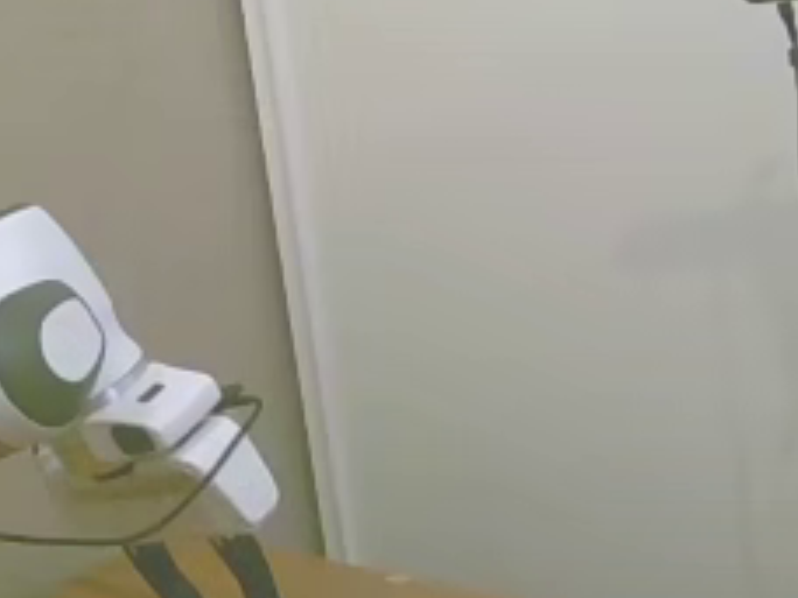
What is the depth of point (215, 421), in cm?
90.9
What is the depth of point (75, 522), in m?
1.02
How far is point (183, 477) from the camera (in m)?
0.92
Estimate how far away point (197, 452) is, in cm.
88.8
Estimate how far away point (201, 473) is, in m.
0.89
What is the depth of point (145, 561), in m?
1.01
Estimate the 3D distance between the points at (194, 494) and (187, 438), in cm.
4.4
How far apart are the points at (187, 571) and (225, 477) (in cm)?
16.0
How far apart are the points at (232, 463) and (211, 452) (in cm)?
1.6
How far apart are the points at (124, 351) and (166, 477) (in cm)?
8.9
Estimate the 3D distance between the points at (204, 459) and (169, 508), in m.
0.07
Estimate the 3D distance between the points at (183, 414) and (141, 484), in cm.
8.7
